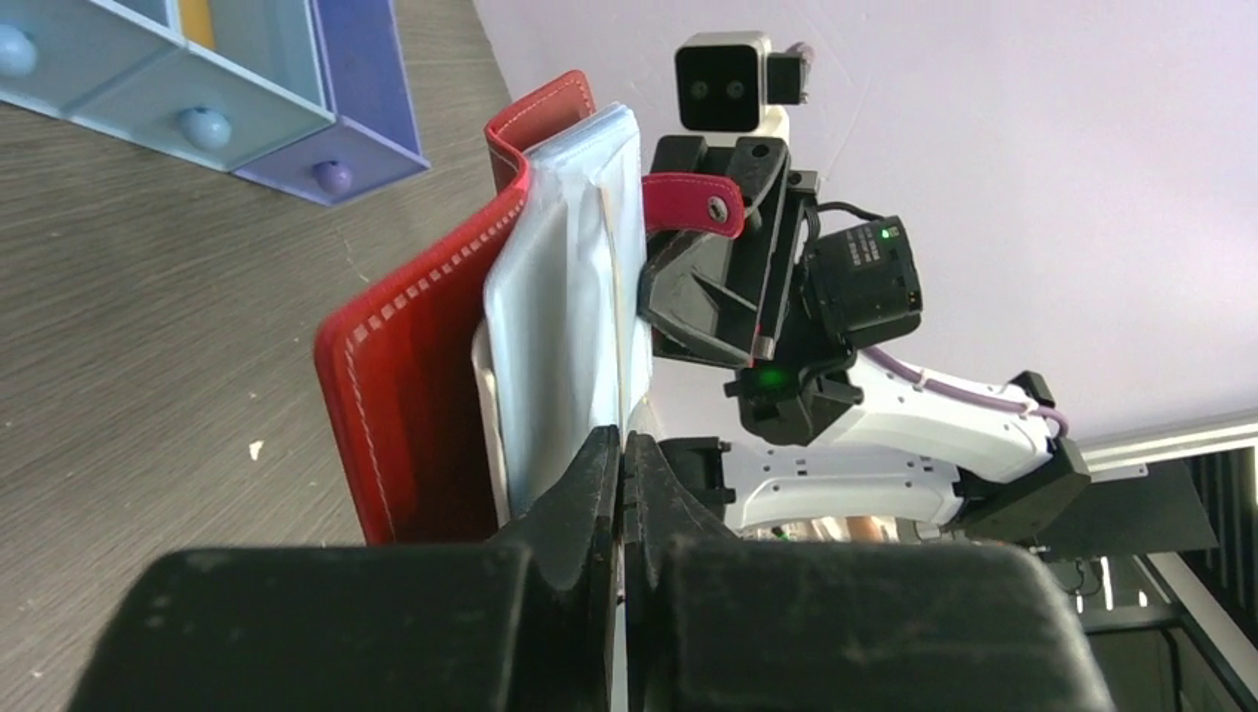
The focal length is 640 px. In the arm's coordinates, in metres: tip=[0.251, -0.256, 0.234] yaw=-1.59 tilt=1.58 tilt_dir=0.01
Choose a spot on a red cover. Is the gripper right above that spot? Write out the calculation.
Red cover: at (395, 337)
Spot straight below the gripper: (37, 595)
Gap right in the picture: about -0.064 m (measured in the arm's xy plane; from this camera angle, the point appears right of the landing spot)
Gap up in the picture: about -0.021 m (measured in the arm's xy plane; from this camera angle, the point appears above the landing spot)
Picture right, in the arm's axes = (cos(yaw), sin(yaw)) = (cos(-1.59), sin(-1.59)) = (-0.019, -1.000)
Picture up, in the arm's axes = (-sin(yaw), cos(yaw)) = (1.000, -0.019)
Move = gap right * picture right + gap up * picture up = -0.064 * (-0.019, -1.000) + (-0.021) * (1.000, -0.019) = (-0.020, 0.064) m
New position = tip + move = (0.251, -0.256) + (-0.020, 0.064) = (0.231, -0.192) m
Length of the move = sqrt((-0.020)^2 + 0.064^2) = 0.067 m
Lined up (within 0.02 m)? 0.067 >= 0.02, so no
